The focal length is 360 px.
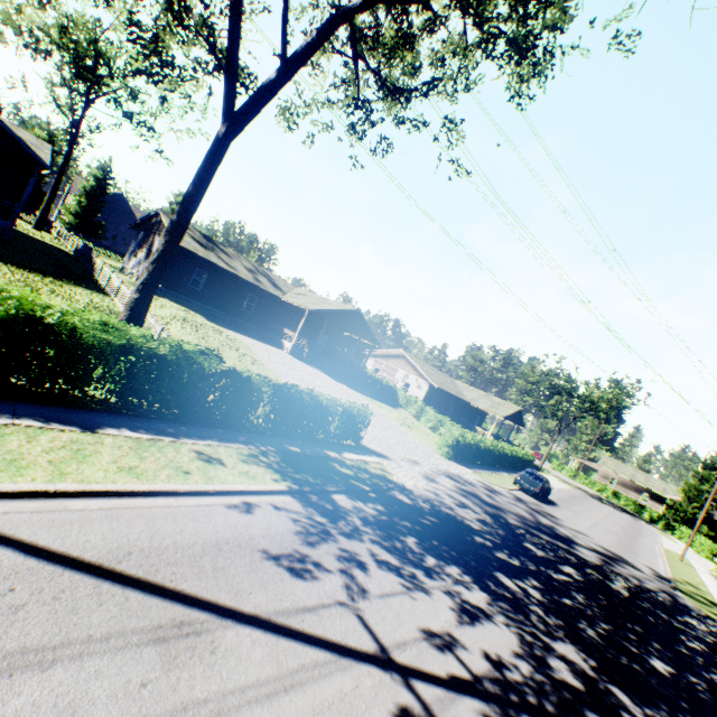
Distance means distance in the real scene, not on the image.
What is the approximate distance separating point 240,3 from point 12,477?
12.6 metres

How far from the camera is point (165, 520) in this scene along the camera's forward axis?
613cm

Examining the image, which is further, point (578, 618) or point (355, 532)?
point (578, 618)

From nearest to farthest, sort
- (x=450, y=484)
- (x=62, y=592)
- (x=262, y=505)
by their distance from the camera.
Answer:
(x=62, y=592), (x=262, y=505), (x=450, y=484)

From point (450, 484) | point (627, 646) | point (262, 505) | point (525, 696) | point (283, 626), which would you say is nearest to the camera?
point (283, 626)

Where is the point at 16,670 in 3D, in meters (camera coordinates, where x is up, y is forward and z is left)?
(-2.86, 3.29, 3.14)

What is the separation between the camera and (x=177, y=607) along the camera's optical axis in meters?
4.64

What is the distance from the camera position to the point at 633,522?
40.5m

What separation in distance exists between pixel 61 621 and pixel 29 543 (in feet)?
4.29

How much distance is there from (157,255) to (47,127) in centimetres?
5100

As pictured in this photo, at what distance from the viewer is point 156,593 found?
15.4ft

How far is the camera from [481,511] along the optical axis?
15.8 m

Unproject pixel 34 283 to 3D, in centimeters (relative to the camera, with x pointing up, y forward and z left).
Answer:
(310, 1494, 1351)

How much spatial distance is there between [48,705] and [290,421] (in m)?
10.1

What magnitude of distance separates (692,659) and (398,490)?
31.8 feet

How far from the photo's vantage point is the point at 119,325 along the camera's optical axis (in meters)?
9.26

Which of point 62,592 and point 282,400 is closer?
point 62,592

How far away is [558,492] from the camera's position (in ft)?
118

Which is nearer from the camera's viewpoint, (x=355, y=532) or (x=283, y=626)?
(x=283, y=626)

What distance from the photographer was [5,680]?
3.19 m

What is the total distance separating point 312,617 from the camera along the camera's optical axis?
18.1 feet

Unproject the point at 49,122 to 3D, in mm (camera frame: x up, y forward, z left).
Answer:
(28348, 43094, 37101)

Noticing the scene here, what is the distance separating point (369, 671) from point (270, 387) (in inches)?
334
